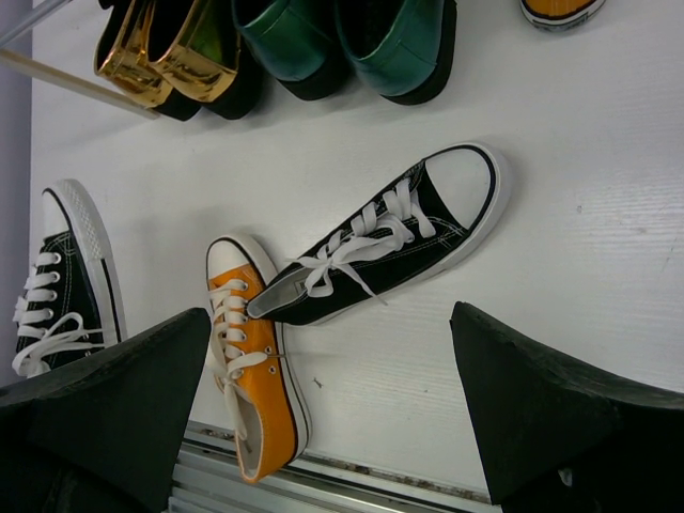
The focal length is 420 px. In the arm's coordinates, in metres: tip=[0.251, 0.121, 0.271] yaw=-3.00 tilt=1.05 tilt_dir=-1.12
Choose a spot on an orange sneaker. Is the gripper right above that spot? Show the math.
Orange sneaker: pixel (254, 369)
Where the gripper would land: (474, 305)
Offset right in the picture ≈ -0.195 m
Offset up in the picture ≈ -0.058 m
Picture right, in the arm's axes = (cos(yaw), sin(yaw)) = (cos(-3.00), sin(-3.00)) = (-0.990, -0.141)
Picture up, in the arm's axes = (-sin(yaw), cos(yaw)) = (0.141, -0.990)
Move = offset right × picture right + offset up × picture up = -0.195 × (-0.990, -0.141) + (-0.058) × (0.141, -0.990) = (0.185, 0.085) m
New position = tip + move = (0.251, 0.121) + (0.185, 0.085) = (0.436, 0.206) m
Length of the move = √(0.185² + 0.085²) = 0.204 m
Lined up (within 0.02 m)? 0.204 ≥ 0.02, so no
